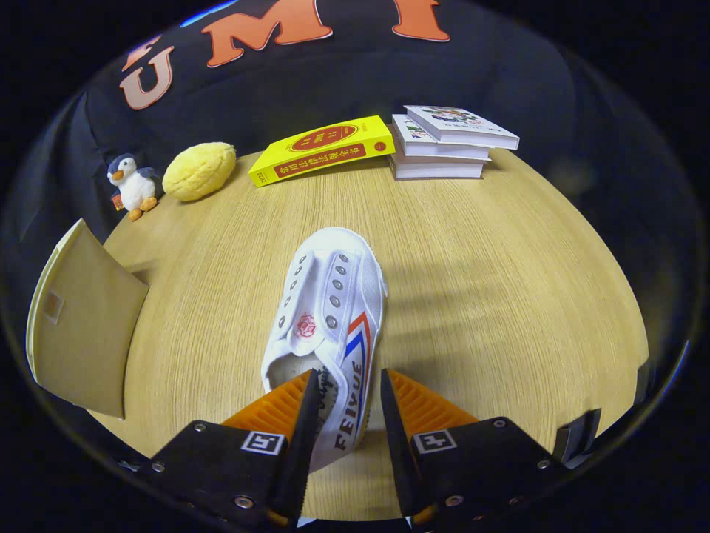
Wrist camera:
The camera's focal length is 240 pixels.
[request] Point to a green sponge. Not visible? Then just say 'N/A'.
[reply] N/A
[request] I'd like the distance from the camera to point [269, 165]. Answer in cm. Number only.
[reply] 38.9
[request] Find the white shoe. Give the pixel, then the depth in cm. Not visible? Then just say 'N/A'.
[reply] [330, 326], 15.1 cm
